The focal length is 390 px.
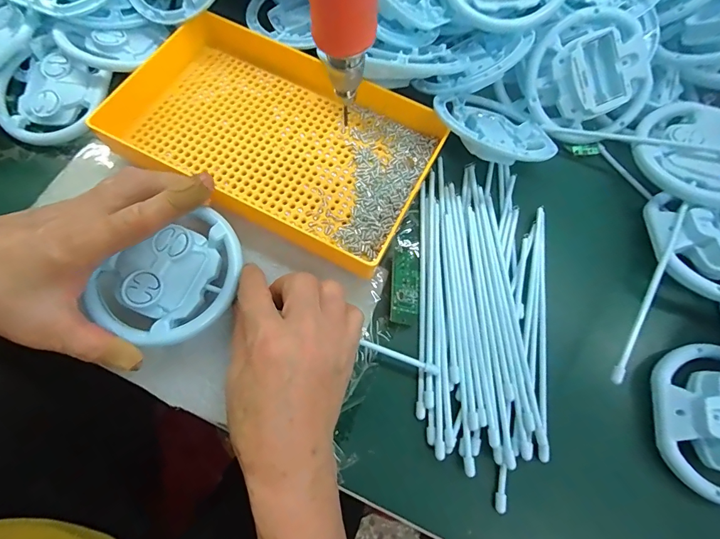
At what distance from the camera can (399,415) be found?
0.892ft

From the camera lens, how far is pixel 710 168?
1.007 feet

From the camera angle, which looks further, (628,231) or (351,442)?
(628,231)

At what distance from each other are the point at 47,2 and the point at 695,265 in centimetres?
55.8

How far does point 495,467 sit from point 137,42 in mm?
447

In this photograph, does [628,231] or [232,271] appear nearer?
[232,271]

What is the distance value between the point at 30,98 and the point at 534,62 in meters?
0.437

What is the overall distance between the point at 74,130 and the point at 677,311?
51.9cm

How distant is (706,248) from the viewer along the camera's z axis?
0.951 feet

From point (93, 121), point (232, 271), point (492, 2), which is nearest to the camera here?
point (232, 271)

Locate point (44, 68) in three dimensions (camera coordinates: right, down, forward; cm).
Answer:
(-27.2, -17.3, 33.2)

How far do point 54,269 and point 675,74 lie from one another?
509mm

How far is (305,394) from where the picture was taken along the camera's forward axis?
21.8 cm

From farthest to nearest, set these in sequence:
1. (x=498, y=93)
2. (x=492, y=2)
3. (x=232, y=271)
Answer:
1. (x=498, y=93)
2. (x=492, y=2)
3. (x=232, y=271)

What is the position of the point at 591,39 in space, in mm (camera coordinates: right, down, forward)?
(187, -187, 312)

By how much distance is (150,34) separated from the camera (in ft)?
1.139

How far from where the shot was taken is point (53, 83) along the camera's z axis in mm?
333

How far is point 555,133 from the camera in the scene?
1.106ft

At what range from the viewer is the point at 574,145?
0.346m

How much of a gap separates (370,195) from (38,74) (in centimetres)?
30.9

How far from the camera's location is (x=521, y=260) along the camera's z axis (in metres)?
0.306

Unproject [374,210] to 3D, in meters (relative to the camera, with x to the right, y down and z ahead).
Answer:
(0.011, -0.046, 0.297)

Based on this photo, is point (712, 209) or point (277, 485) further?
point (712, 209)
